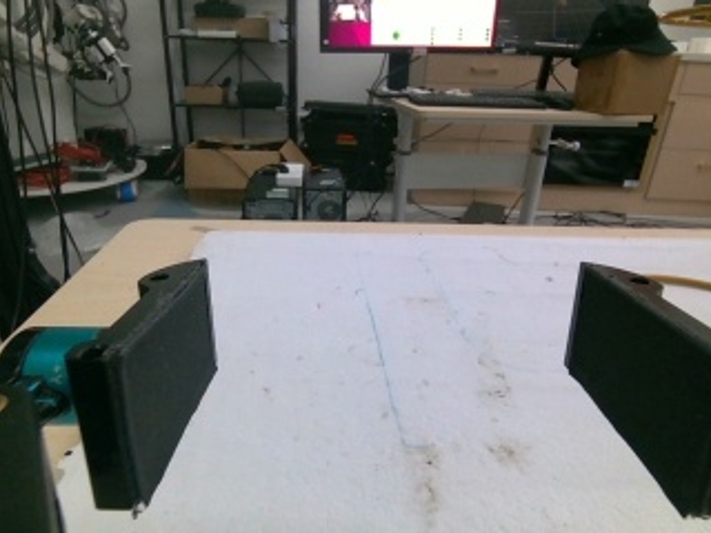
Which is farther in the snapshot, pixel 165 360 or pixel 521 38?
pixel 521 38

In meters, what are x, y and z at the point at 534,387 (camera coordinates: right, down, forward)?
(0.094, 0.064, 0.256)

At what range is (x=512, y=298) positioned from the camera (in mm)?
342

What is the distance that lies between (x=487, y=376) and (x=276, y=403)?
0.371 ft

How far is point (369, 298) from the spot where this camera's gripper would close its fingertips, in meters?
0.22

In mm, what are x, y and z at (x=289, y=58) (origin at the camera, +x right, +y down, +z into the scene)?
(-389, -1227, 2836)

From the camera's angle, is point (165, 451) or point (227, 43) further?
point (227, 43)

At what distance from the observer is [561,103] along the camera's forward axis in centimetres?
158.3

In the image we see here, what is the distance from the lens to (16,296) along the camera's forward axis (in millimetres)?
1045

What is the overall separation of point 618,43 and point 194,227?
4.960ft

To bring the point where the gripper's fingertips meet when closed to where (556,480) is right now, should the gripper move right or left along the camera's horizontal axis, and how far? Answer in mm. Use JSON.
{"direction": "right", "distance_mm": 76}

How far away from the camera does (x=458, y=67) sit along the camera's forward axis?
247.3cm

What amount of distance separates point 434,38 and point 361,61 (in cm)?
147.4

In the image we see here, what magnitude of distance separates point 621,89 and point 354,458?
162.0cm

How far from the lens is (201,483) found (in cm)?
19.1

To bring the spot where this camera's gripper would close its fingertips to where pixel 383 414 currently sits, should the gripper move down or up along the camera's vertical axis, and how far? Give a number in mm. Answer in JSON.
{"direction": "down", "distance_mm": 64}

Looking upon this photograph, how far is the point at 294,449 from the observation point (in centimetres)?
20.9

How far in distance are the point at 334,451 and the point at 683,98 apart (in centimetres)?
303.3

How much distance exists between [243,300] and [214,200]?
236.8cm

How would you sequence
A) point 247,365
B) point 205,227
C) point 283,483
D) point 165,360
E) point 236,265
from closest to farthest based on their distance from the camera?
1. point 165,360
2. point 283,483
3. point 247,365
4. point 236,265
5. point 205,227

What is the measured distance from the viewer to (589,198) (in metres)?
2.75

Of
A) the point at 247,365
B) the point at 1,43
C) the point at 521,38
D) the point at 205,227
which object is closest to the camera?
the point at 247,365

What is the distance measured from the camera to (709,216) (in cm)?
274.4

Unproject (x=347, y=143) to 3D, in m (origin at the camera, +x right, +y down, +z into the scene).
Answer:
(-0.047, -0.716, 2.805)

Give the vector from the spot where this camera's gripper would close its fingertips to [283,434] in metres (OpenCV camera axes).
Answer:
(-0.040, 0.068, 0.104)

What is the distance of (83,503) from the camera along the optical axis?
18.0 cm

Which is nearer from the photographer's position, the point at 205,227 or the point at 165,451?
the point at 165,451
